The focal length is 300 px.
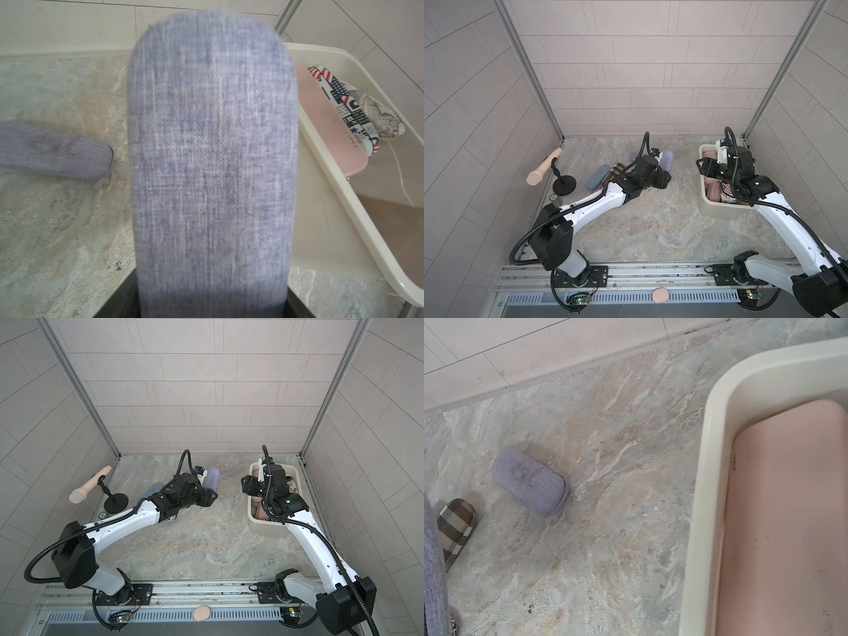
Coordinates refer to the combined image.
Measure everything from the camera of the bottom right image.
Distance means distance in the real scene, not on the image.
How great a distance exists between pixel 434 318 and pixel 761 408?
526mm

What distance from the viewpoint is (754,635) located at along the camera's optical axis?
0.176 metres

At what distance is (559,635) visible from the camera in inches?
14.42

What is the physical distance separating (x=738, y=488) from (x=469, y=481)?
0.496 m

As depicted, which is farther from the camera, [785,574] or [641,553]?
[641,553]

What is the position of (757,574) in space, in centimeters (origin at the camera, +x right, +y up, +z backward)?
(6.8, -5.3, -18.8)

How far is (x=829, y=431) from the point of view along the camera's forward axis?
193 millimetres

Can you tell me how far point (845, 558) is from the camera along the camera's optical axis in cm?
16.4

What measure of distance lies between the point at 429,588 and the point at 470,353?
0.494 meters

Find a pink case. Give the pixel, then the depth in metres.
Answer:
[791,572], 0.175 metres

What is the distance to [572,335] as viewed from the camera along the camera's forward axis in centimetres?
51.2

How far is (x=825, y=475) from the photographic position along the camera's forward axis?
18.4 cm

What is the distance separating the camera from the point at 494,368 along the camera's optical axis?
0.561 metres

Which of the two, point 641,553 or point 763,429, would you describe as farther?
point 641,553

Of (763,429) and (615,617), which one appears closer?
(763,429)

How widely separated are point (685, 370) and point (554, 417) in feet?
0.755

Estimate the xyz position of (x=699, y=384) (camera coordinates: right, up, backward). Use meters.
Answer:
(0.087, 0.123, -0.462)

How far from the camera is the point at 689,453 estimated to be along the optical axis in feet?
1.374
